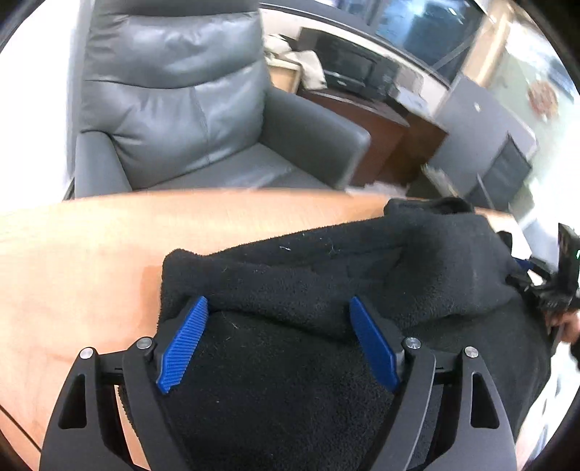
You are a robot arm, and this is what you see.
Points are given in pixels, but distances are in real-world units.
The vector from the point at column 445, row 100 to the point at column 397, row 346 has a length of 2174 mm.
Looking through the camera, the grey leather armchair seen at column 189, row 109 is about 483 mm away.
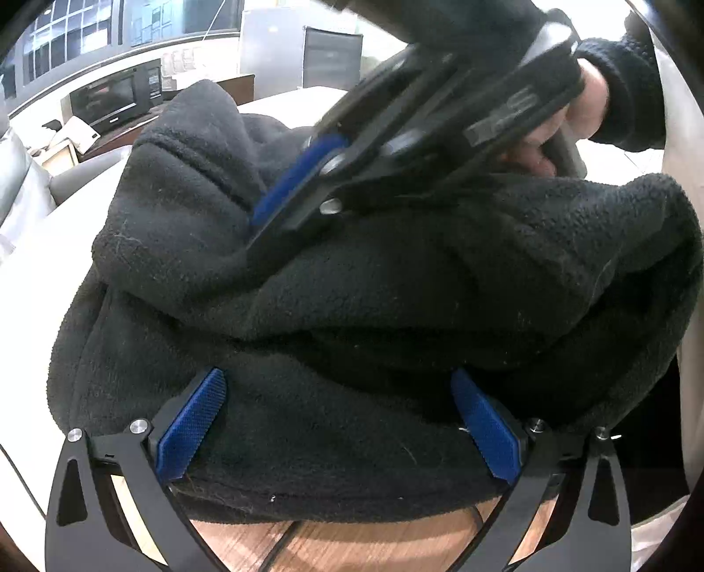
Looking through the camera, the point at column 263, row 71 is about 1330 mm away.
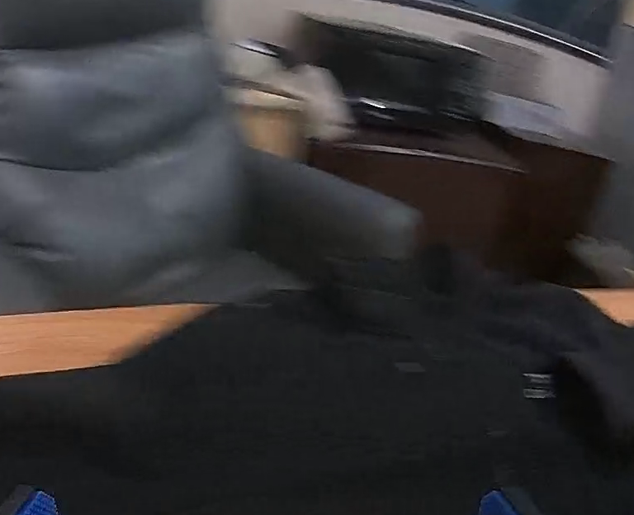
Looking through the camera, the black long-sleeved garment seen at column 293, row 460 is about 320 mm away.
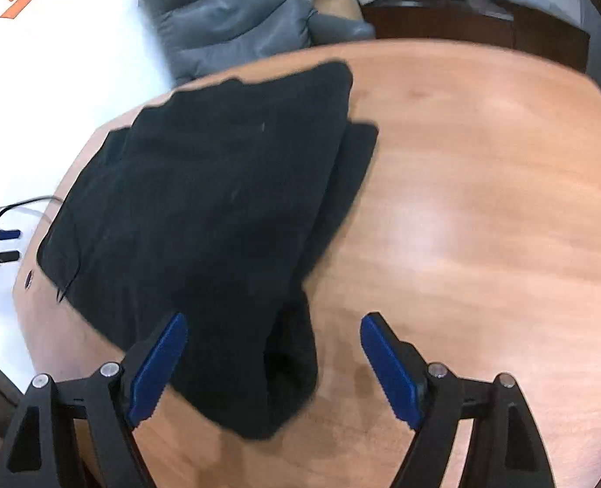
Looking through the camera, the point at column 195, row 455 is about 165 mm away.
